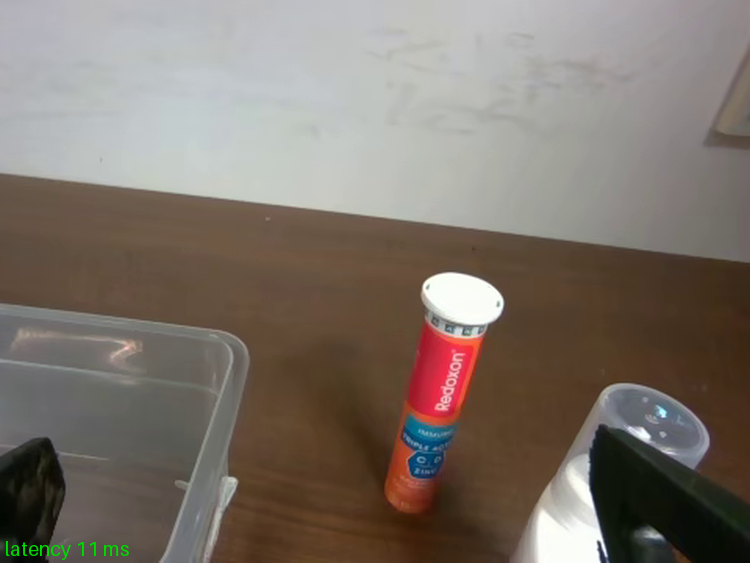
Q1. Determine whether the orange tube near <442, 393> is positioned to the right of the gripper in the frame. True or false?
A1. True

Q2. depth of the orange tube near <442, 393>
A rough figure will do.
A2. Around 23 centimetres

